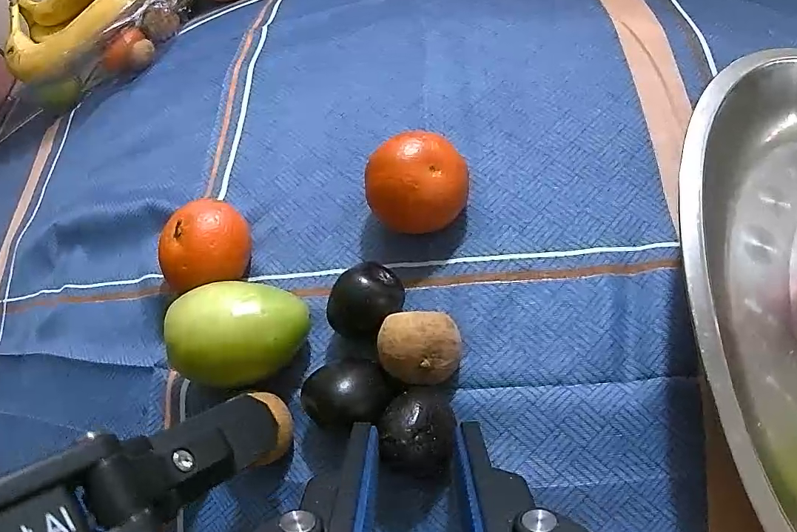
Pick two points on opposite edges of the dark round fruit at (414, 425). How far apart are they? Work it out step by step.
Real size ≈ 2.4 cm
Edge pixels: (406, 470), (422, 389)
Size in the image = √((422 - 406)² + (470 - 389)²) = 83 px
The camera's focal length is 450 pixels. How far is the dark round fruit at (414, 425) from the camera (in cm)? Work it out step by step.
Depth = focal length · real size / size in the image = 450 · 2.4 / 83 = 13.0 cm
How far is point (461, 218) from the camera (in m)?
0.165
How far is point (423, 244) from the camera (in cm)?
16.5
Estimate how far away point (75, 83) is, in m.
0.268
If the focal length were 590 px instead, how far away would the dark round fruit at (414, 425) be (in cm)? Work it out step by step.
Depth = focal length · real size / size in the image = 590 · 2.4 / 83 = 17.1 cm
